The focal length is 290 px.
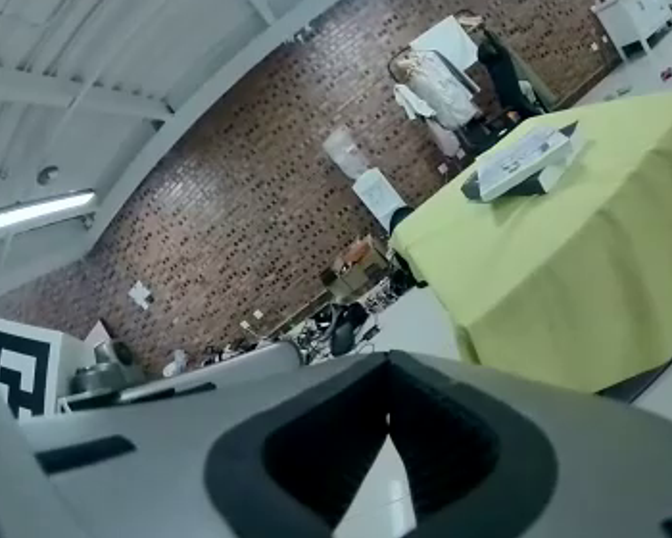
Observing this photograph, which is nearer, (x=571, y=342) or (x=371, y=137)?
(x=571, y=342)

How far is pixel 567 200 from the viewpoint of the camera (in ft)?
1.158

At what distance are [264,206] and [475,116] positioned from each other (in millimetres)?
2294

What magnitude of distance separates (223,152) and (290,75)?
1.072 meters

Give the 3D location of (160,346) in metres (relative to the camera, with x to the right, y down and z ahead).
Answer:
(-2.441, 1.125, 3.888)

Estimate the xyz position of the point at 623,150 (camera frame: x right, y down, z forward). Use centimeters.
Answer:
(45.9, -17.4, 30.5)

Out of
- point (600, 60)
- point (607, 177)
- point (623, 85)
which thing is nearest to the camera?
point (607, 177)

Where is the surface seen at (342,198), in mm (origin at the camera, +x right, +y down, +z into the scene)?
(60, -724, 2968)

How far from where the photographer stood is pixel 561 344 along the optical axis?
34.0 cm

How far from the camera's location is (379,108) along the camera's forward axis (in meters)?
2.619

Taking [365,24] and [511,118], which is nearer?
[511,118]

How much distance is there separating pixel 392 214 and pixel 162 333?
11.174 feet

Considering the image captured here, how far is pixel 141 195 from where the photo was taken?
3158 mm

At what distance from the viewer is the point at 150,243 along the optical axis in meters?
3.357

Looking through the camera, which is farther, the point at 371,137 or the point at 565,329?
the point at 371,137

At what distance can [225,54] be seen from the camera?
8.312 feet

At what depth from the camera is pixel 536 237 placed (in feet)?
1.179

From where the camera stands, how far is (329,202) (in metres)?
2.994

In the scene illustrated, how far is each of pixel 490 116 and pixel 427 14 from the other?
51.34 inches

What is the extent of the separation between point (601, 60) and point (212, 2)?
437.1cm

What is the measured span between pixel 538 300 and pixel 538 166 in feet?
0.817

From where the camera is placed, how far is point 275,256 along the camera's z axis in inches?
127.98

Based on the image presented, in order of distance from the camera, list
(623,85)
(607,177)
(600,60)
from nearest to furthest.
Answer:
(607,177) → (623,85) → (600,60)
